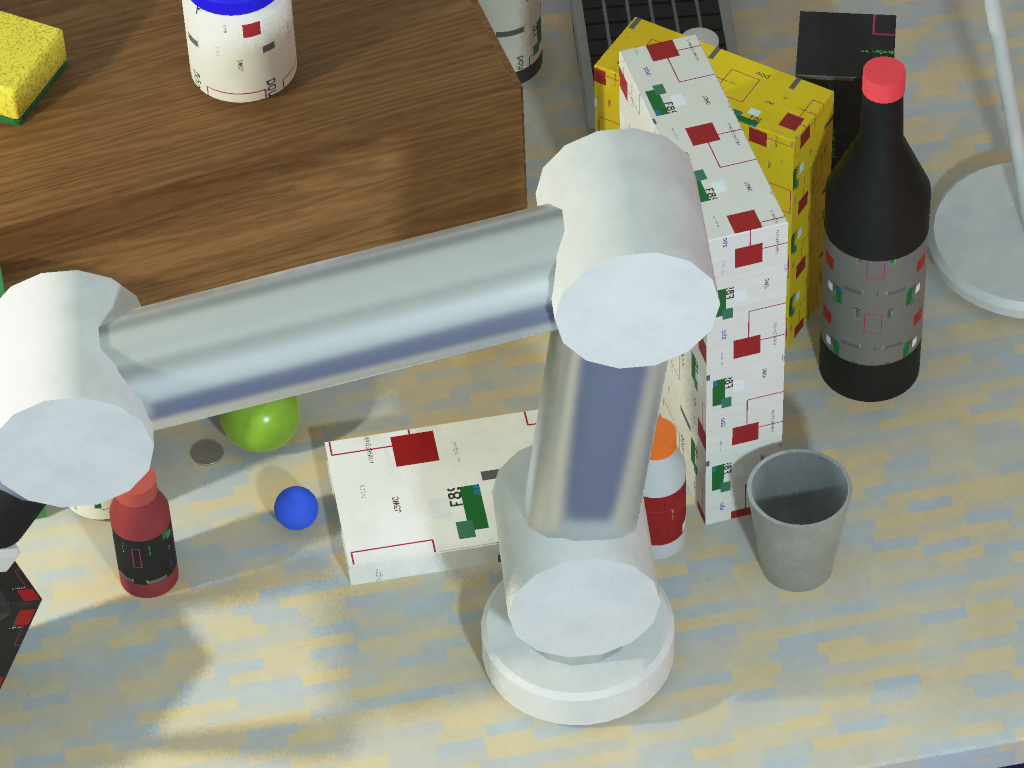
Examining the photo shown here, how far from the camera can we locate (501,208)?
9.580ft

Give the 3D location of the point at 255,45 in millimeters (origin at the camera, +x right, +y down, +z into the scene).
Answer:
(-183, -242, 2796)

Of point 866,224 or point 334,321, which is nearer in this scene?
point 334,321

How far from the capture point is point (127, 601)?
9.261 ft

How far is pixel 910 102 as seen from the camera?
3152 mm

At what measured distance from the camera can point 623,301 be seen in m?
2.439

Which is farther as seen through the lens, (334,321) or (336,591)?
(336,591)

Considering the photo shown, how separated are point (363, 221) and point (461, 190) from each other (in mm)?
77

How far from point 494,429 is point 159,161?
0.321m

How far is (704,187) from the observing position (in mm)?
2673

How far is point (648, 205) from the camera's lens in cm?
243.8

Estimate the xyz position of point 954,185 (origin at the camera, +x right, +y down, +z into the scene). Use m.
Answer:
(0.346, -0.155, 3.061)

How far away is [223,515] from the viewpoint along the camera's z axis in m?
2.876

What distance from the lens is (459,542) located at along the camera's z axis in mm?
2823

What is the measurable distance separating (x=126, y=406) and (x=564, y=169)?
31.4 centimetres

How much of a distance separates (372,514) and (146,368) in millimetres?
405

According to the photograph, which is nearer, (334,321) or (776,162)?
(334,321)
